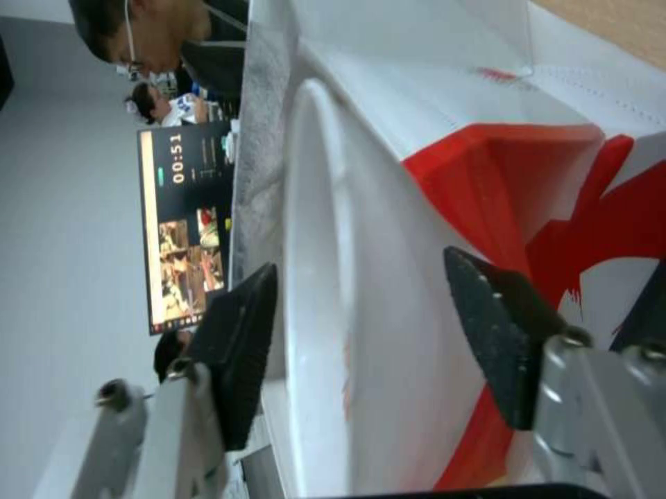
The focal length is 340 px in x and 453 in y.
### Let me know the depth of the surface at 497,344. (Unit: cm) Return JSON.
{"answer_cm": 9.5}

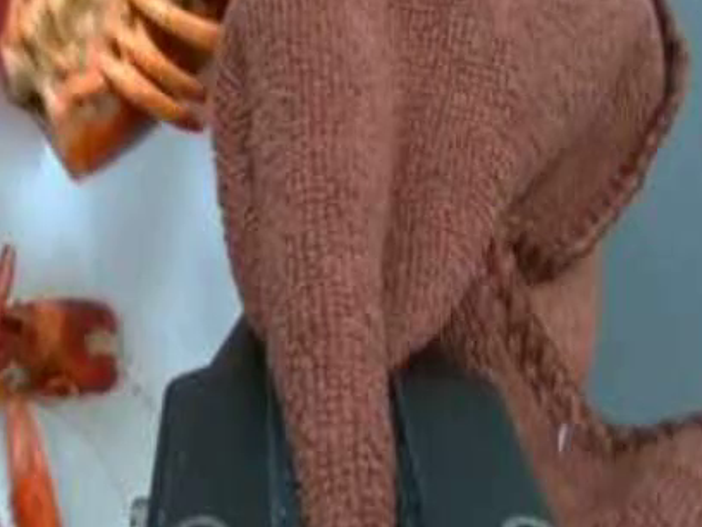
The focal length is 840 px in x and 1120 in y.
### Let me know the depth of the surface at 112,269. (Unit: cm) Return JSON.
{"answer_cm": 34.4}

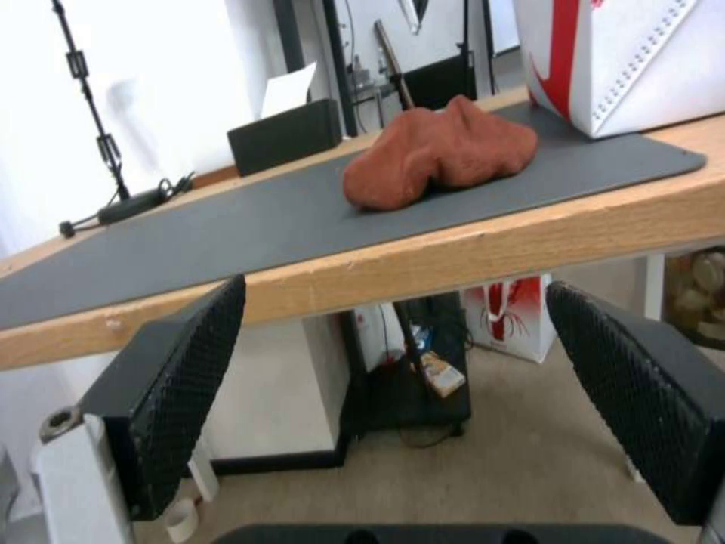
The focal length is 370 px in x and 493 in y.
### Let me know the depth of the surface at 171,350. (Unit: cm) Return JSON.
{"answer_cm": 8.3}

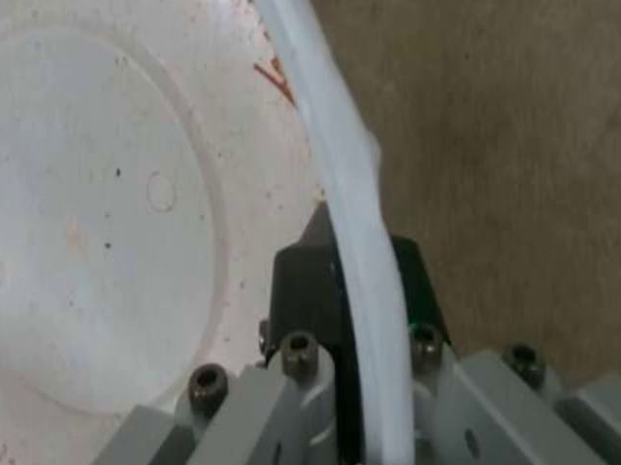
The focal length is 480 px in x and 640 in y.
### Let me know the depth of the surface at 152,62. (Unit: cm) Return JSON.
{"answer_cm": 16.6}

